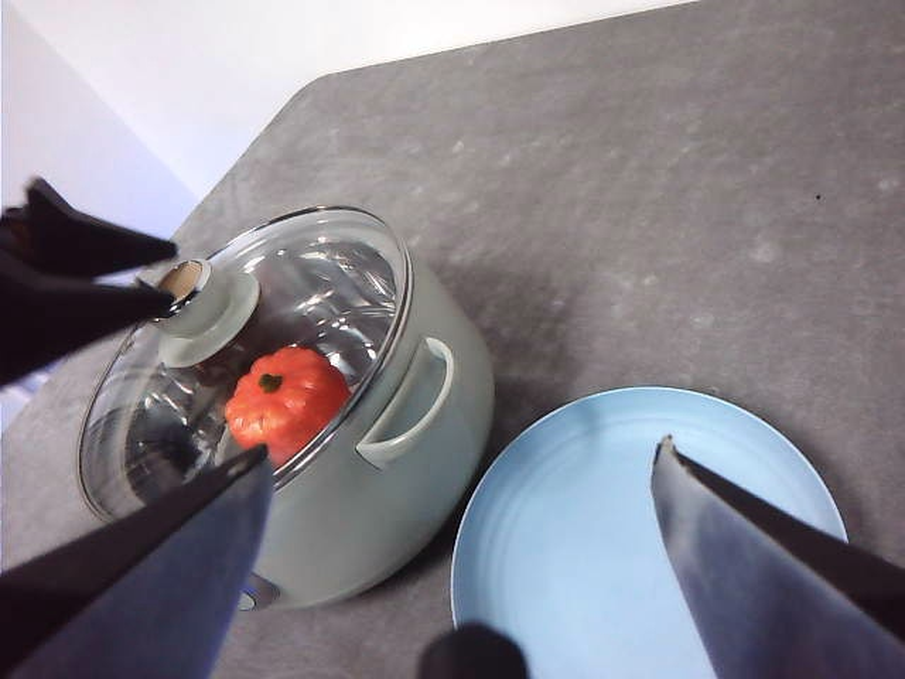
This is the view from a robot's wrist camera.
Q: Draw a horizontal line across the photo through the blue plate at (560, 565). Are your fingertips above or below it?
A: In the photo, the fingertips are above the blue plate at (560, 565).
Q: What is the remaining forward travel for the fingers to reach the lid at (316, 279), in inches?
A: It's 13.5 inches.
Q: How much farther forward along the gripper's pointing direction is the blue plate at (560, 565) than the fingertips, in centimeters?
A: Something like 17.5 centimeters.
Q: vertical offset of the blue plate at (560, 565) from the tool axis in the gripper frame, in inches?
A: Shift 7.0 inches down.
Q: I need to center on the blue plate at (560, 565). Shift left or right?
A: From what I can see, right.
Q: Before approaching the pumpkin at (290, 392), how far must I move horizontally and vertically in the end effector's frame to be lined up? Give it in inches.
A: Move the gripper 4.2 inches left and 4.1 inches down.
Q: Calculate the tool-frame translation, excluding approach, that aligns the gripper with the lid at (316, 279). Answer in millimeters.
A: Aligning the claw with the lid at (316, 279) in the tool frame takes 109 millimeters left and 59 millimeters down.
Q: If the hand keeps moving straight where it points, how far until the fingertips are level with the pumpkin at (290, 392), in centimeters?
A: Estimated 24.3 centimeters.
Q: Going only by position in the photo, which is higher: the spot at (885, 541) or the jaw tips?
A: The jaw tips are higher in the photo.
